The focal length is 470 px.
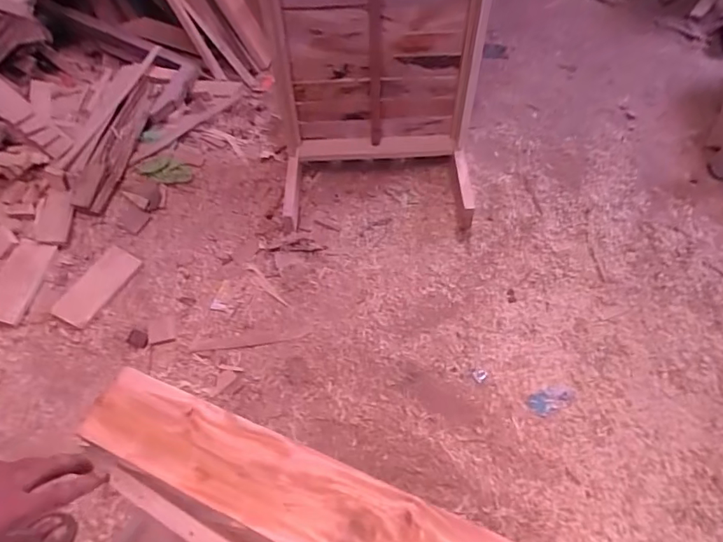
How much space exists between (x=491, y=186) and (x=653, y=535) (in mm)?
1130

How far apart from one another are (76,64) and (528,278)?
1.84m

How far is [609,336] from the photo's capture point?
1.30m

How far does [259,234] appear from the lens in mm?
1562

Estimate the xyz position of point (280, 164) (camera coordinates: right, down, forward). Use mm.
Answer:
(-304, -403, 1784)

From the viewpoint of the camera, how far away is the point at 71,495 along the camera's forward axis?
1.611 ft

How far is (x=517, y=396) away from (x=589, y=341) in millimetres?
273

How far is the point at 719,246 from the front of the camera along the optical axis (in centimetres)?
142.0

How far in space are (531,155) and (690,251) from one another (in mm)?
646

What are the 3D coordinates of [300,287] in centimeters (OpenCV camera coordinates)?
(-19.0, 5.2, 146.5)

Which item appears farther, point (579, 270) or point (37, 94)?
point (37, 94)

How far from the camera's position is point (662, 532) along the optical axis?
98.8 centimetres

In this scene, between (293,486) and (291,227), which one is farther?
(291,227)

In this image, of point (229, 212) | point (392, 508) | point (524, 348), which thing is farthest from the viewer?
point (229, 212)

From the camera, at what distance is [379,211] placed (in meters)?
1.65

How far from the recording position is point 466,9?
4.517ft

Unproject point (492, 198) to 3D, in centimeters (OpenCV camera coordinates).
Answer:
(46.8, -25.9, 168.1)

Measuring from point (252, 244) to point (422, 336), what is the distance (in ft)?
2.06

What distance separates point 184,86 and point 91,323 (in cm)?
98.5

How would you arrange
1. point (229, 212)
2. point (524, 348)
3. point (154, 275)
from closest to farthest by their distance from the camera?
point (524, 348)
point (154, 275)
point (229, 212)

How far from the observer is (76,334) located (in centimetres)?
132.9

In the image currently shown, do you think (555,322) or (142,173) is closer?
(555,322)

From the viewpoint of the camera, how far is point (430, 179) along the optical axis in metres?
1.71
